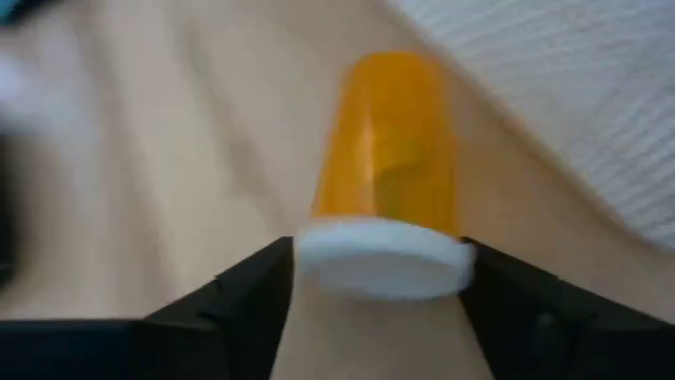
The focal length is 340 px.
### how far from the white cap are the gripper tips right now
28 millimeters

